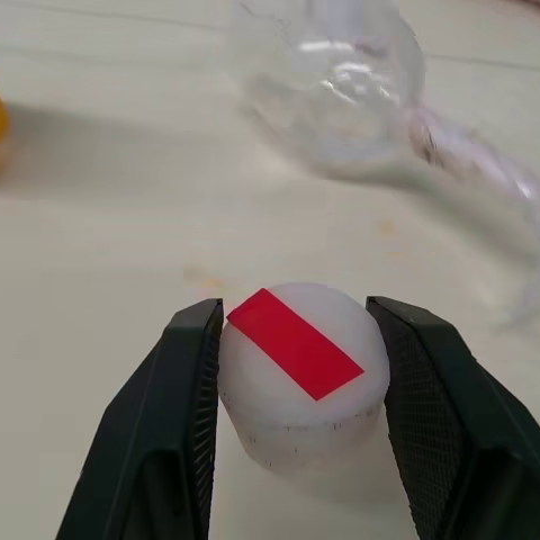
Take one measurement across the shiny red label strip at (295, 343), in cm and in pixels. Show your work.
True size ≈ 1.0 cm
Edge pixels: (277, 364), (311, 326)
Apparent size = √((311 - 277)² + (364 - 326)²) = 51 px
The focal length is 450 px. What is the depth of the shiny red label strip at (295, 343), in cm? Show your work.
Depth = focal length × true size / apparent size = 450 × 1.0 / 51 = 8.8 cm
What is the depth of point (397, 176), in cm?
21.4
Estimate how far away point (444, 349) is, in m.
0.070
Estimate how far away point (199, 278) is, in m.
0.176
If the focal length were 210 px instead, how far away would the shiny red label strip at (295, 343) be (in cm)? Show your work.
Depth = focal length × true size / apparent size = 210 × 1.0 / 51 = 4.1 cm
